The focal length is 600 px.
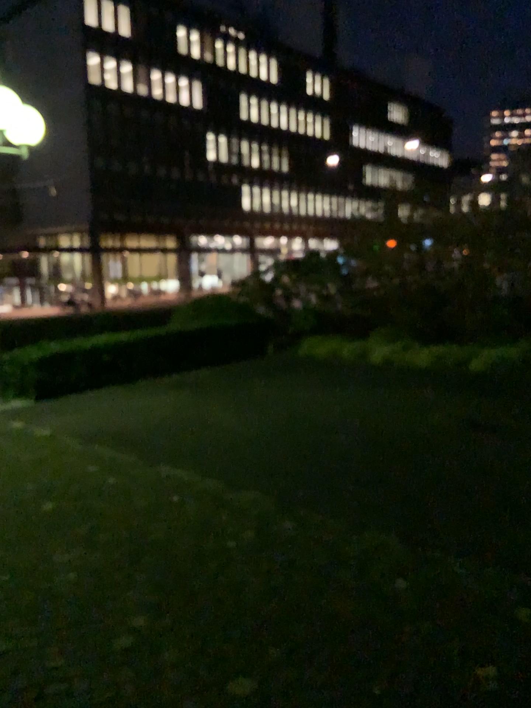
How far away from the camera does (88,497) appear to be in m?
4.22

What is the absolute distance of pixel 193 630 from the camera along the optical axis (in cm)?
261

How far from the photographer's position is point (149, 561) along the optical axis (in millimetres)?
3258

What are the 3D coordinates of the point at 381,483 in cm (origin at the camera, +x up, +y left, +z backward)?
(-99, -85, -433)

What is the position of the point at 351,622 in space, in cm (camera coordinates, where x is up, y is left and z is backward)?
(-121, -38, -263)

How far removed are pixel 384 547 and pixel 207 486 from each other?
152cm

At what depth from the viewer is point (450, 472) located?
450cm

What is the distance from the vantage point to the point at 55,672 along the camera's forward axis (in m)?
2.38

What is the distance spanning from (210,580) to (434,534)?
135 centimetres

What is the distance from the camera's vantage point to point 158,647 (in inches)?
98.8

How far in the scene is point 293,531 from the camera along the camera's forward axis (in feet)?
11.8

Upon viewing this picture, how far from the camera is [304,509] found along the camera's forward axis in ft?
12.9

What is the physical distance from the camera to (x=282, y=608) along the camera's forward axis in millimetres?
2758

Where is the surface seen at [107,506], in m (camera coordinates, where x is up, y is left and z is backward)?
(-1.08, 1.06, -4.07)
